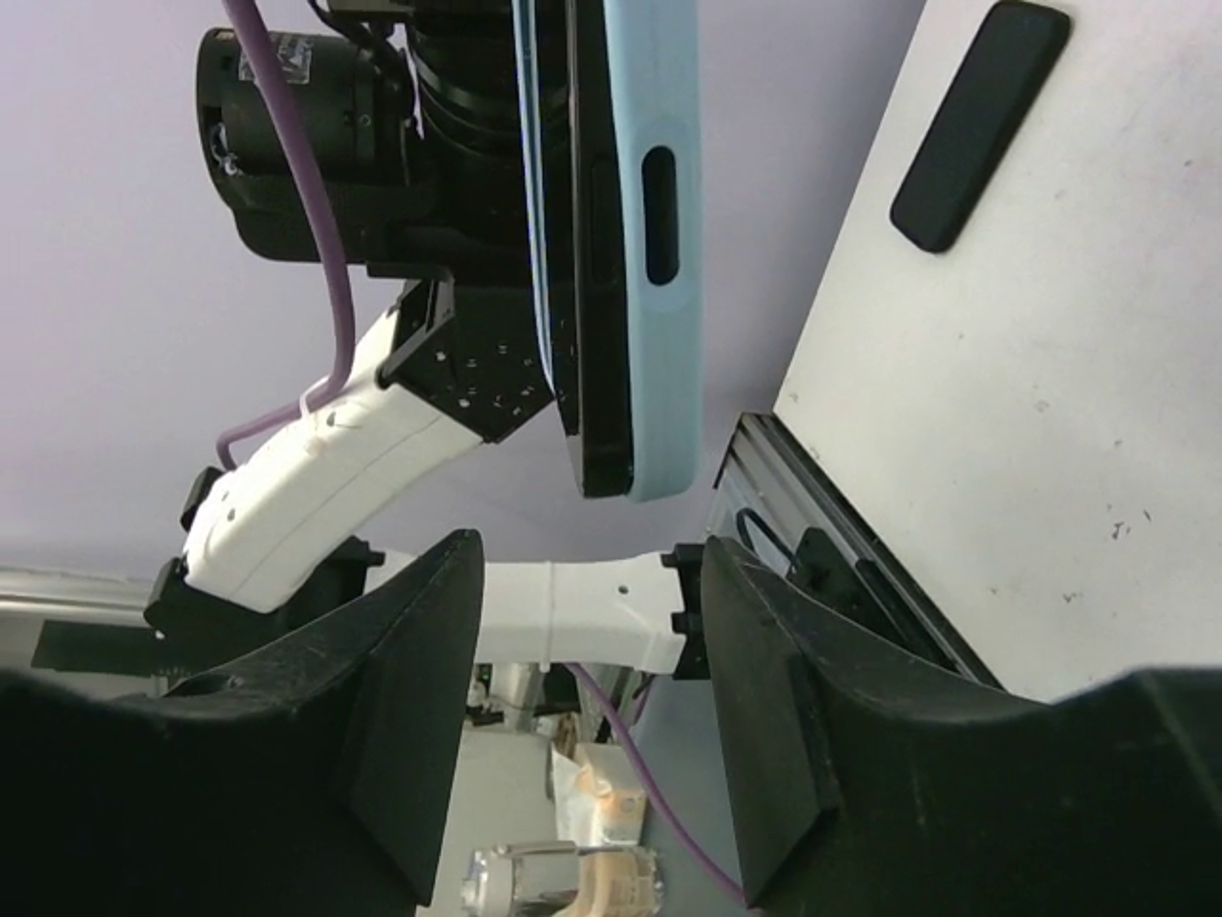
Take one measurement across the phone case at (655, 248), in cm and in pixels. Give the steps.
Physical size ≈ 1.0 cm
Endpoints: (624, 250), (701, 246)
Size in the image = √((701 - 624)² + (250 - 246)²) = 77 px
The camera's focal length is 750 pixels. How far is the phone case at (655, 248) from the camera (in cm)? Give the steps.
Depth = focal length · physical size / size in the image = 750 · 1.0 / 77 = 9.7 cm
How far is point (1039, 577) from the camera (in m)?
0.40
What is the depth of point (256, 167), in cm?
23.2
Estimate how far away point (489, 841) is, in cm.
282.9
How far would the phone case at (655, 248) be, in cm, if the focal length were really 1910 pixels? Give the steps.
Depth = focal length · physical size / size in the image = 1910 · 1.0 / 77 = 24.8 cm
